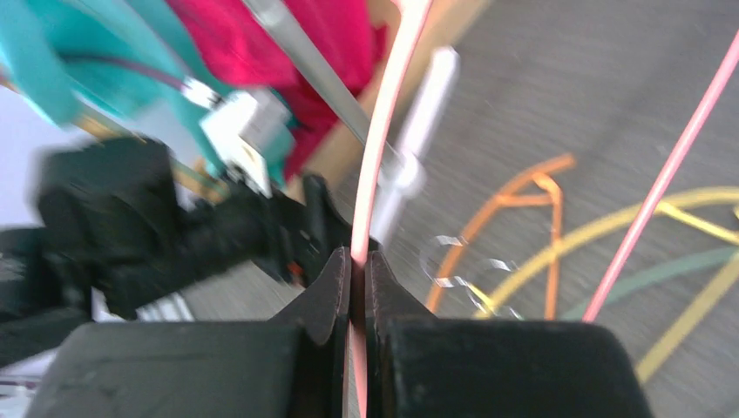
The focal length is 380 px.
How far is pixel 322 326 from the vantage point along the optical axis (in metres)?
0.07

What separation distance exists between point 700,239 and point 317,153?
0.40m

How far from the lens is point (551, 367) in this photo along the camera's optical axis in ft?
0.10

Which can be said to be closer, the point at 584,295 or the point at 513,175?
the point at 584,295

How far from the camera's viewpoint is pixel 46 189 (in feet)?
0.62

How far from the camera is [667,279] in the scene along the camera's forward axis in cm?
30.6

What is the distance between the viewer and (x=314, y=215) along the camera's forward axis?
0.28 m

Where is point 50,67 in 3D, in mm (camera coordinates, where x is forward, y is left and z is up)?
(230, 194, 90)

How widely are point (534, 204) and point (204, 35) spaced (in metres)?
0.34

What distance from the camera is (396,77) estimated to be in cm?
11.6

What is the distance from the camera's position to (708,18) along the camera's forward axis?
0.38 meters

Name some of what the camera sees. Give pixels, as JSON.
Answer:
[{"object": "thin pink hanger", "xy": [380, 131]}]

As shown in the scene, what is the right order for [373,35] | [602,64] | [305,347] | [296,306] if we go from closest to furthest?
1. [305,347]
2. [296,306]
3. [602,64]
4. [373,35]

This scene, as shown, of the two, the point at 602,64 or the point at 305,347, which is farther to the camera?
the point at 602,64

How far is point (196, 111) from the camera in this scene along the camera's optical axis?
1.054 feet

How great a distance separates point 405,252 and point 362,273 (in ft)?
1.05

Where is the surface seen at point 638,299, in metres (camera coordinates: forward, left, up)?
(0.310, -0.227, -0.071)

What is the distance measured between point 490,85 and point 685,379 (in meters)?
0.35
